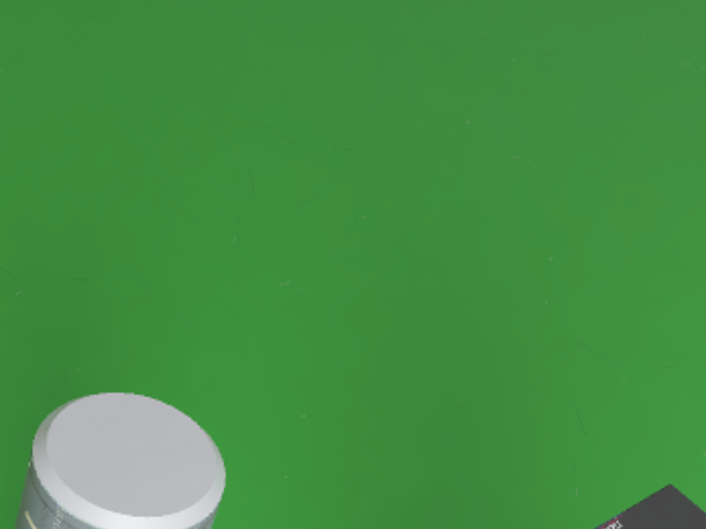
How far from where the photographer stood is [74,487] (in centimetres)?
54.6

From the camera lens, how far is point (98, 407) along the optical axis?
579 mm

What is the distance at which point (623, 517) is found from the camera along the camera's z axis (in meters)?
0.517

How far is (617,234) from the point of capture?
0.988m

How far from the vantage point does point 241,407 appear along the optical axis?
0.783 metres

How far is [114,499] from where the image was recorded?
54.7 centimetres
